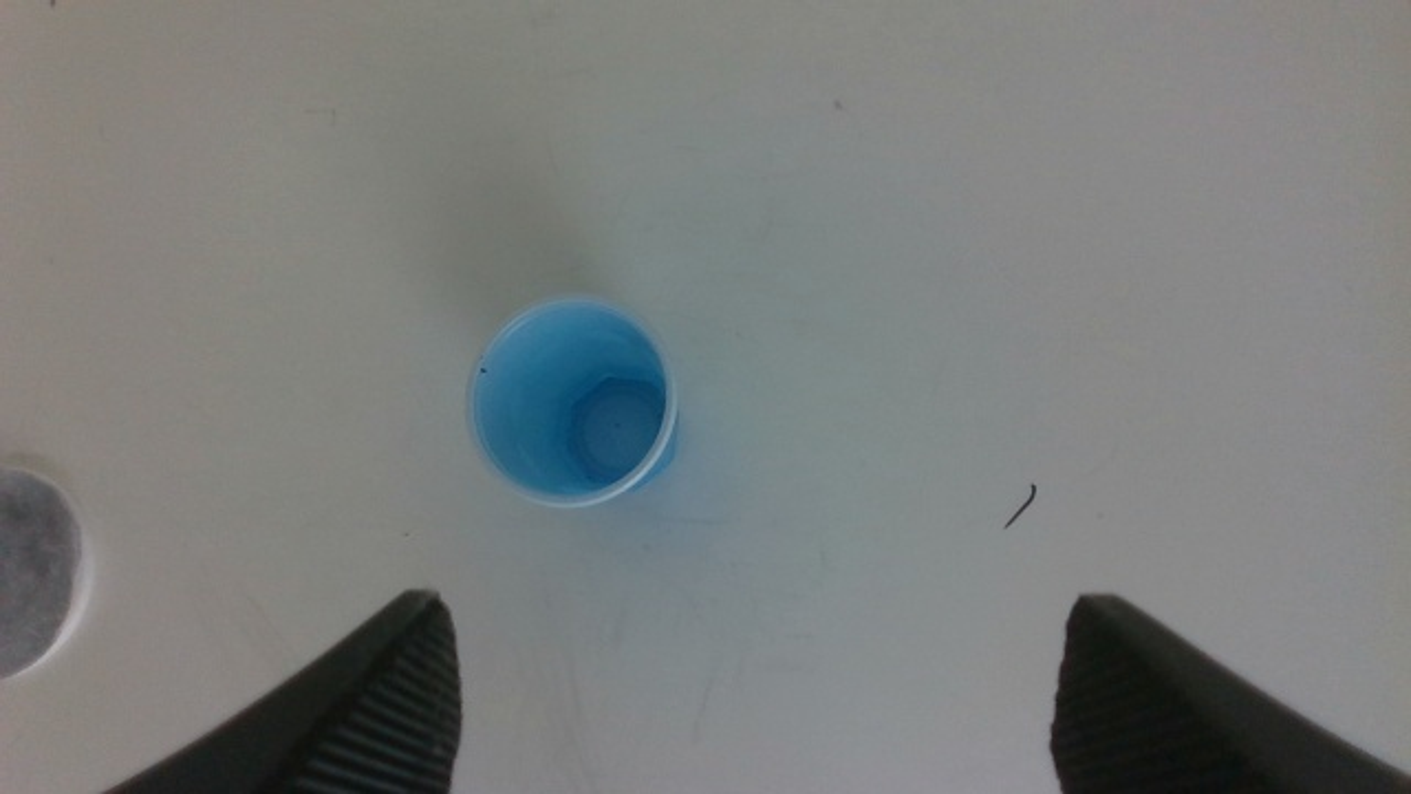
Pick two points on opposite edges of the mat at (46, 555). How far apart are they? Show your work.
True size ≈ 7.7 cm
Opposite edges: (46, 479), (46, 660)
Apparent size = 660 − 479 = 181 px
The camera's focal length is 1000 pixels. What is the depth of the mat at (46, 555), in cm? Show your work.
Depth = focal length × true size ÷ apparent size = 1000 × 7.7 ÷ 181 = 42.5 cm
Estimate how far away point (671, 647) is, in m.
0.398
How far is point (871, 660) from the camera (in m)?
0.386
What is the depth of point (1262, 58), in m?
0.405
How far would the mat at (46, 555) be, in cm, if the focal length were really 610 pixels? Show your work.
Depth = focal length × true size ÷ apparent size = 610 × 7.7 ÷ 181 = 26.0 cm
